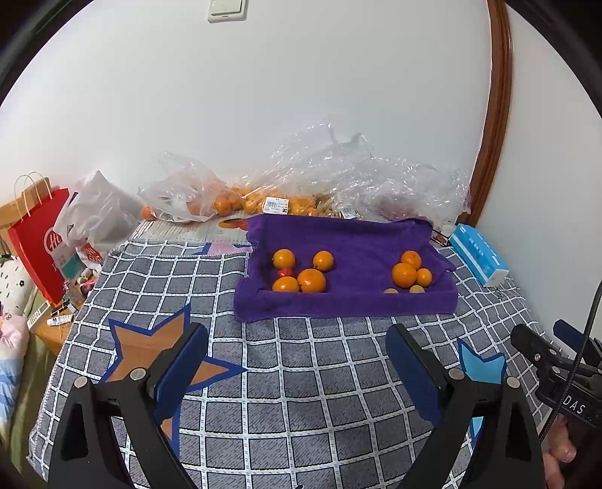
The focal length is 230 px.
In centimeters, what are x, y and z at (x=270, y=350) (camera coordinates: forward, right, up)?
(25.4, -3.1, -10.3)

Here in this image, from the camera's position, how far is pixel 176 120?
0.42m

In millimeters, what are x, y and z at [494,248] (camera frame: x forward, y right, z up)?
(537, 633, 40)

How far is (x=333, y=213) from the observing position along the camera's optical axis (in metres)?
0.48

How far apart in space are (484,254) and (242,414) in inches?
20.30

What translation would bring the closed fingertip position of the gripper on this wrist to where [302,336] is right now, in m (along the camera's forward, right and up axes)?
(0.147, 0.007, -0.058)

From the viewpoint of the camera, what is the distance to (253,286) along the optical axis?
280 millimetres

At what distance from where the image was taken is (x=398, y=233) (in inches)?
18.10

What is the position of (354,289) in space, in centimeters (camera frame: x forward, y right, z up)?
(34.6, 8.9, -4.3)

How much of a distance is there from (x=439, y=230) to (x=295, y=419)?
21.77 inches

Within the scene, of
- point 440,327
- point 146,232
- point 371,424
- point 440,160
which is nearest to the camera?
point 371,424

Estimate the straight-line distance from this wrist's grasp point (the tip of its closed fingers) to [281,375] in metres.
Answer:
0.13

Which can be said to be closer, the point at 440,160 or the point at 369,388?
the point at 369,388

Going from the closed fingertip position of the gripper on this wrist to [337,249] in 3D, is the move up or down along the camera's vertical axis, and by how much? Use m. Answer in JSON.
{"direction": "up", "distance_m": 0.056}

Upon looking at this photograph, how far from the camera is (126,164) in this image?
0.46m

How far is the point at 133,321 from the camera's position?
248 mm

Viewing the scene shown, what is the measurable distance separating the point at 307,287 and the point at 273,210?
0.768 ft

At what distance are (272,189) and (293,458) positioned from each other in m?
0.48

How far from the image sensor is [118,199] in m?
0.43

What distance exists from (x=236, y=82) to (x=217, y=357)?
21.05 inches

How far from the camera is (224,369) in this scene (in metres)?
0.23

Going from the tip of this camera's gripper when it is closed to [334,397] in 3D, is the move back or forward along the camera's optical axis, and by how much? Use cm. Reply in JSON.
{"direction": "forward", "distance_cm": 8.2}

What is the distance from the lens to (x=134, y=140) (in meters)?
0.42

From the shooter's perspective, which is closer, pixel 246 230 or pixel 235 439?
pixel 235 439

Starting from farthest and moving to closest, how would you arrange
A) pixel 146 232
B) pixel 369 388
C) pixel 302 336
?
pixel 146 232
pixel 302 336
pixel 369 388

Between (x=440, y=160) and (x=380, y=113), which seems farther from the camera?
(x=440, y=160)

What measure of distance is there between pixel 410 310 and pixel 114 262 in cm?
50.5
